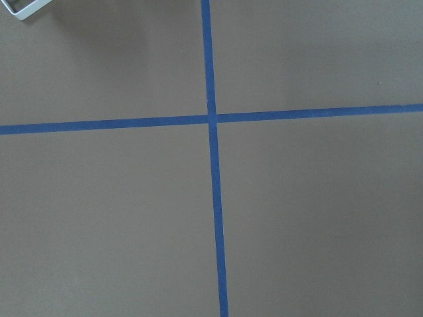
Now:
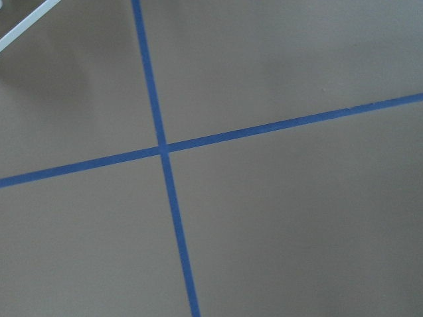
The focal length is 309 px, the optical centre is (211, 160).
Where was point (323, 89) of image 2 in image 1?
[379, 82]
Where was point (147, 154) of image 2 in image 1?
[196, 121]
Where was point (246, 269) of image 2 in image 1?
[276, 249]
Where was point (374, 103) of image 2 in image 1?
out of view
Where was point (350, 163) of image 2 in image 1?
[394, 160]
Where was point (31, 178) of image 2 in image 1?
[78, 127]
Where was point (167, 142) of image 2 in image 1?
[217, 112]
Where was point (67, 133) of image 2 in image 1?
[119, 88]
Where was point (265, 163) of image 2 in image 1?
[311, 148]
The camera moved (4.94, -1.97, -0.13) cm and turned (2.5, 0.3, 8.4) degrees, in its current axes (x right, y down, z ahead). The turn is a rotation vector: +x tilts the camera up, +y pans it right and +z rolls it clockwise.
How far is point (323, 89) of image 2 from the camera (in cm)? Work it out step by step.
In image 1: (379, 82)
Lens distortion: small
Without the rotation = (379, 82) rotated by (-2.5, -0.3, -8.4) degrees = (363, 73)
Shift in x = 363 - 323 = 40 px
Pixels from centre = 363 - 211 = 152 px
Depth = (focal length * move right - pixels from centre * move ahead) / shift = (309 * 4.94 - 152 * (-0.13)) / 40 = (1526.46 - (-19.76)) / 40 = 1546.22 / 40 = 38.7 cm
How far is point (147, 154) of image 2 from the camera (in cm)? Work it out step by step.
In image 1: (196, 121)
Lens distortion: small
Without the rotation = (196, 121) rotated by (-2.5, -0.3, -8.4) degrees = (190, 137)
Shift in x = 190 - 147 = 43 px
Pixels from centre = 190 - 211 = -21 px
Depth = (focal length * move right - pixels from centre * move ahead) / shift = (309 * 4.94 - (-21) * (-0.13)) / 43 = (1526.46 - 2.73) / 43 = 1523.73 / 43 = 35.4 cm
